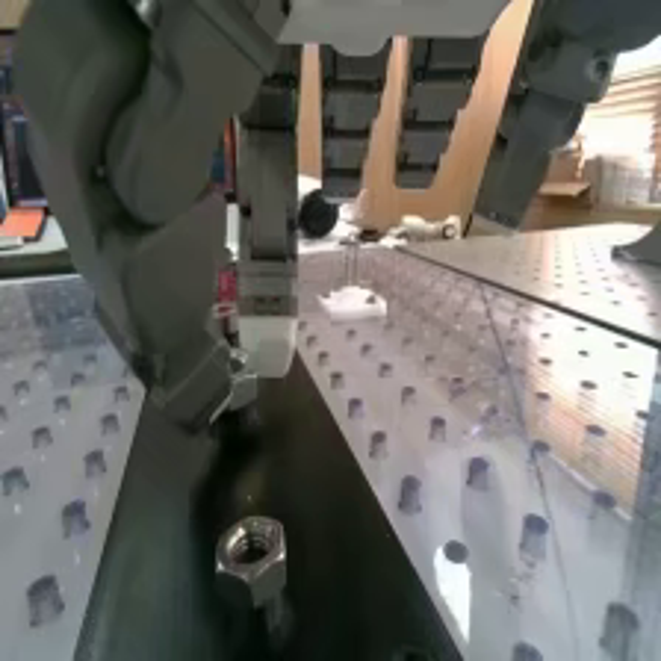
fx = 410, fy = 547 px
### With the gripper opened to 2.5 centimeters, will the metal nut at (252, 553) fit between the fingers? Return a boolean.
true

